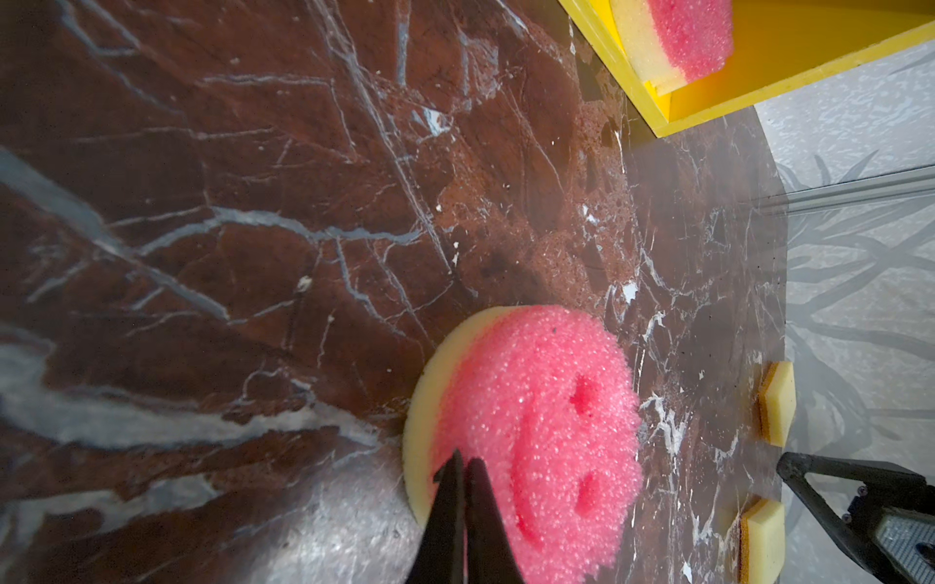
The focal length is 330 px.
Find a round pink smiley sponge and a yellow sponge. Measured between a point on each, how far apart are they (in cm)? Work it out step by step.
Round pink smiley sponge: at (524, 396), depth ≈ 10.6 cm
Yellow sponge: at (777, 390), depth ≈ 44.3 cm
Difference in the image plane ≈ 41.4 cm
Depth difference = 44.3 - 10.6 = 33.7 cm
Total distance = √(difference in the image plane² + depth difference²) = √(41.4² + 33.7²) = 53.4 cm
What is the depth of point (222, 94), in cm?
9.1
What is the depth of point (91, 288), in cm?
7.5
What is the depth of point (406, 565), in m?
0.120
